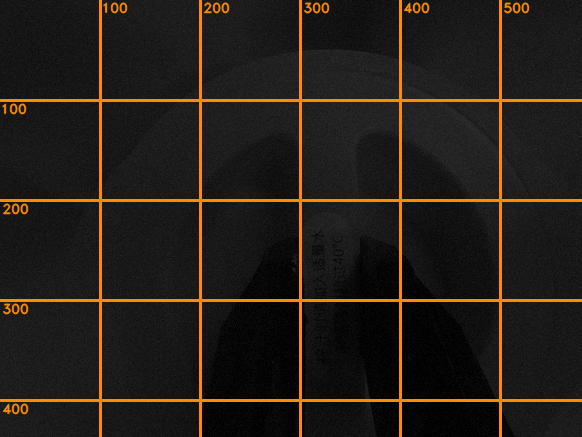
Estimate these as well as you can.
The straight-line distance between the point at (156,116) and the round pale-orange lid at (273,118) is 5.1cm.
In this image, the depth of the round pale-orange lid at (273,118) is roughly 10.2cm.
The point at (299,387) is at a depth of 6.2cm.
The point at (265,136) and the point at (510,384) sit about 9.1cm from each other.
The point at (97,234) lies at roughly 9.5cm from the camera.
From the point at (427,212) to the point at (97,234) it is 9.6cm.
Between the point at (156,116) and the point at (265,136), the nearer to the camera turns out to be the point at (265,136).
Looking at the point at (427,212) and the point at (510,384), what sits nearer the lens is the point at (510,384).
